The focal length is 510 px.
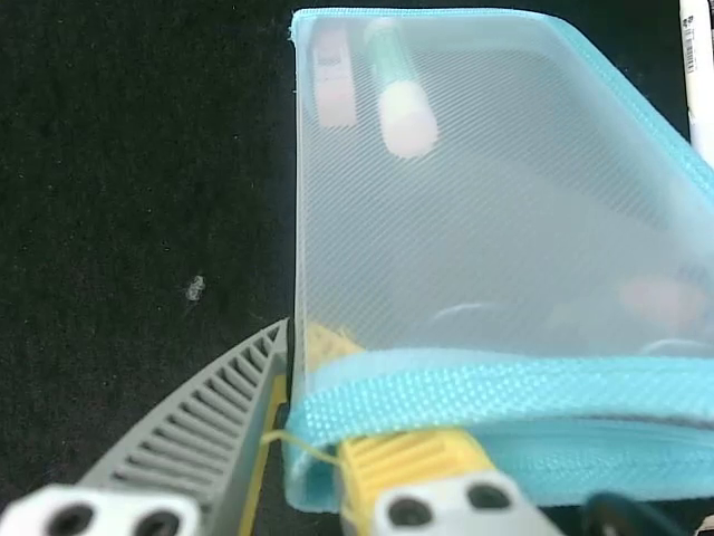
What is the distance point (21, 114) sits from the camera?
0.254m

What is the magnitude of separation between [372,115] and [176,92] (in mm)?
100

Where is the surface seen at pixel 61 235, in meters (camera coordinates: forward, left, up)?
(0.250, 0.138, 0.013)

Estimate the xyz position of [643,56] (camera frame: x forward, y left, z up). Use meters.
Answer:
(0.265, -0.156, 0.107)

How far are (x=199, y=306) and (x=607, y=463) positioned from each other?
0.186 meters

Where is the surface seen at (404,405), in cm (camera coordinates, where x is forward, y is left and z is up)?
(9.9, -1.2, -2.8)

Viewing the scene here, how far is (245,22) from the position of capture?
0.835ft

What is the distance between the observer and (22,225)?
250 millimetres

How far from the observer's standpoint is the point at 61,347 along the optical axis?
9.77 inches

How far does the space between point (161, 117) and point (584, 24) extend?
223mm

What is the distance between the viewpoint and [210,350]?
0.248m

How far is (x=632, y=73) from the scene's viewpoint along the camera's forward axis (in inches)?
10.45

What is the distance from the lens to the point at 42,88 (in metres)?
0.255

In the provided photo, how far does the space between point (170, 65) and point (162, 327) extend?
0.427ft

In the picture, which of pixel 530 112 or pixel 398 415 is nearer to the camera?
pixel 398 415

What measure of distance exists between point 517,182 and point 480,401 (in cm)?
13.9

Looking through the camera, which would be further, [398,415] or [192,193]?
[192,193]

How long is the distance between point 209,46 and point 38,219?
4.72 inches

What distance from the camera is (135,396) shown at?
0.814 feet

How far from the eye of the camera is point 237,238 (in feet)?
0.822

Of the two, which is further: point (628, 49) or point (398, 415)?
point (628, 49)
